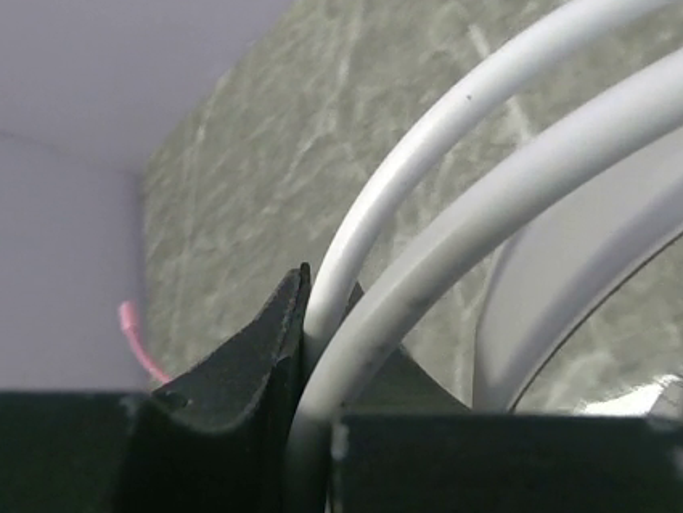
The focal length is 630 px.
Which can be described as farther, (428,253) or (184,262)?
(184,262)

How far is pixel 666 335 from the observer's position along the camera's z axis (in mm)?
292

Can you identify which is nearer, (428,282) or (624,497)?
(624,497)

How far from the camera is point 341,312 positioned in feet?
0.360

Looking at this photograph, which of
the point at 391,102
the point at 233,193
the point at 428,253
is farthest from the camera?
the point at 233,193

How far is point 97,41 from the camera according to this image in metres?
0.593

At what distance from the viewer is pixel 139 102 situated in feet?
2.225

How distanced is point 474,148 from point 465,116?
308 millimetres

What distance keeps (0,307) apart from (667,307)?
57.7cm

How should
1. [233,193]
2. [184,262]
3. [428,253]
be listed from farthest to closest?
1. [184,262]
2. [233,193]
3. [428,253]

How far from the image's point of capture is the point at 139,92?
2.183 ft

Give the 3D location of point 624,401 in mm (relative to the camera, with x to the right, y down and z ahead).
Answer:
(136, 69, 303)

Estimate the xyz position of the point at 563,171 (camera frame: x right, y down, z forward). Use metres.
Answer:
(0.025, -0.010, 0.071)

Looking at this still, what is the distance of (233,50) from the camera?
0.629 meters

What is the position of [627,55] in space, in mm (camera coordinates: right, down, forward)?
(153, -107, 324)

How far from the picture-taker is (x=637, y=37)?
32.1cm

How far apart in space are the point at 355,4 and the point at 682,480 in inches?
20.47

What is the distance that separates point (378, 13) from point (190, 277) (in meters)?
0.316

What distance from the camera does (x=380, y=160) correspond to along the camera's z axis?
454mm

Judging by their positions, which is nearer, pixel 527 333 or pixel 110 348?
pixel 527 333

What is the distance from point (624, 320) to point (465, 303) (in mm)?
97

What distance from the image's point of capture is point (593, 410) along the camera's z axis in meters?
0.314
